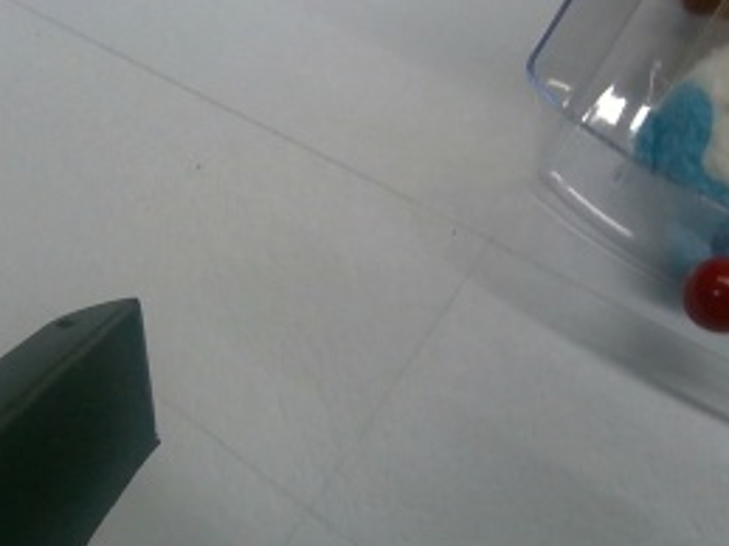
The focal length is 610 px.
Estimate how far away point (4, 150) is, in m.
0.22
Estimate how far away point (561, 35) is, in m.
0.21
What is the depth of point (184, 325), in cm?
18.5
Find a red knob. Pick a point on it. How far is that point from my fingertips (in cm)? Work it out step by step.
Where the fingertips would meet: at (438, 319), depth: about 11.2 cm
Red knob: at (724, 294), depth: about 13.3 cm
Ahead = object depth - fingertip depth = 13.3 - 11.2 = 2.1 cm
Right of the fingertips: about 6.4 cm
Down from the fingertips: about -0.4 cm
Total distance = sqrt(ahead^2 + right^2 + down^2) = sqrt(2.1^2 + 6.4^2 + (-0.4)^2) = 6.7 cm
